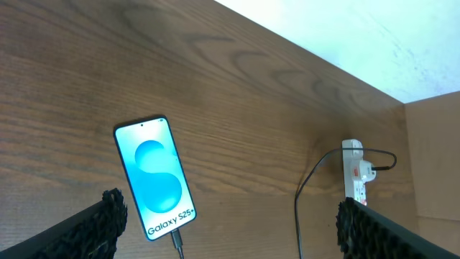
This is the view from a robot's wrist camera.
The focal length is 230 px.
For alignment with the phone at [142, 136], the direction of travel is left.
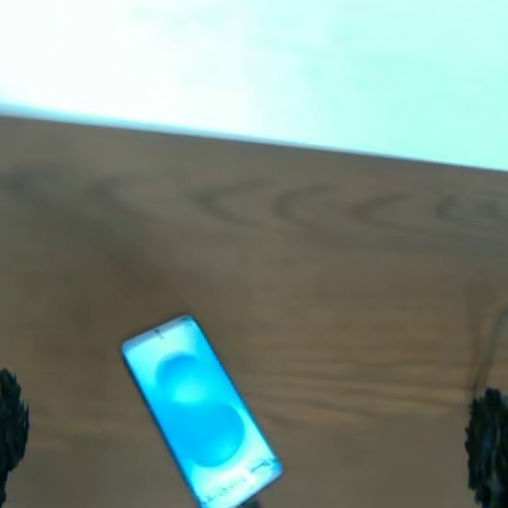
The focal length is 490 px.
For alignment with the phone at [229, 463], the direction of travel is left.
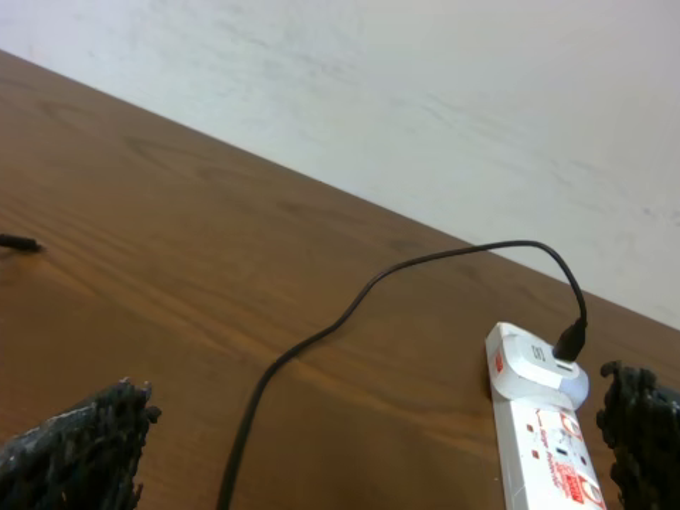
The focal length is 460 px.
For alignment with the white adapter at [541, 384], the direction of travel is right.
